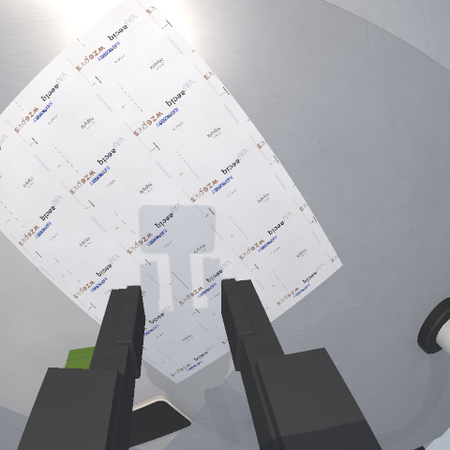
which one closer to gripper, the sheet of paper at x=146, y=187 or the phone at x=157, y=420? The sheet of paper is the nearer one.
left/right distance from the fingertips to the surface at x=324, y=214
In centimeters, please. Estimate: 13.0 centimetres right.
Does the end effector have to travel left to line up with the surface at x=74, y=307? Yes.
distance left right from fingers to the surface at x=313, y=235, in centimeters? It comes to 12.1 centimetres right.
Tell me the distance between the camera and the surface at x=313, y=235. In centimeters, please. Its depth is about 25.8 centimetres.
